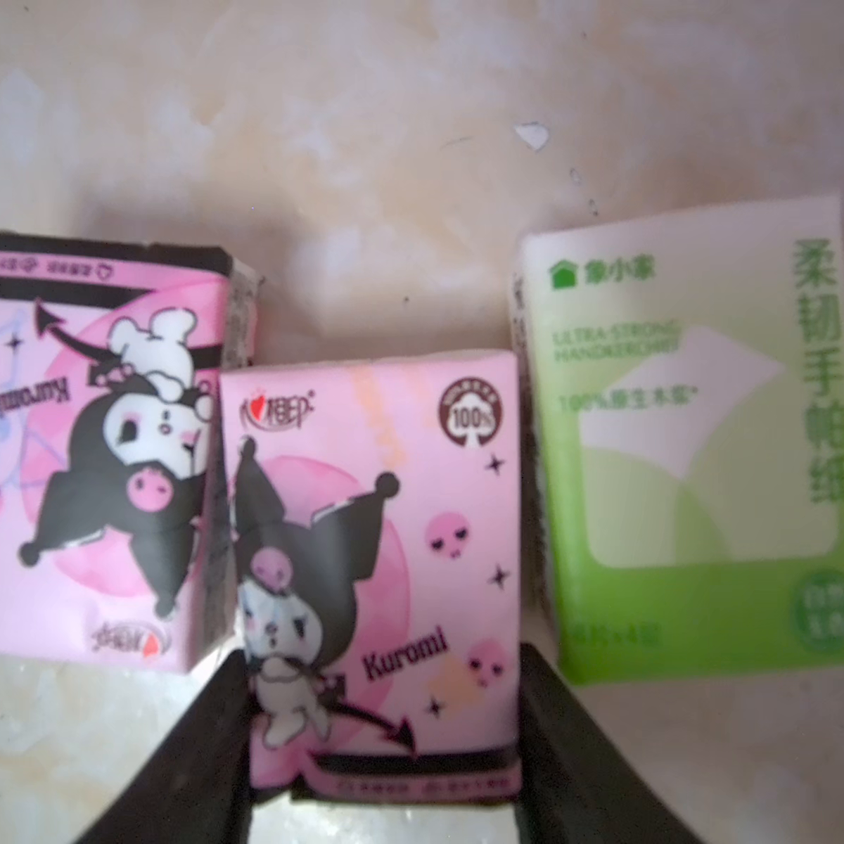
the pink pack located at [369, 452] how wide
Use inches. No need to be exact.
2

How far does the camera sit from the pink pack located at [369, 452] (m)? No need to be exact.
0.08

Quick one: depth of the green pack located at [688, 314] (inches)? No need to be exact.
3

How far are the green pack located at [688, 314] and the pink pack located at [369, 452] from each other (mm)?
56

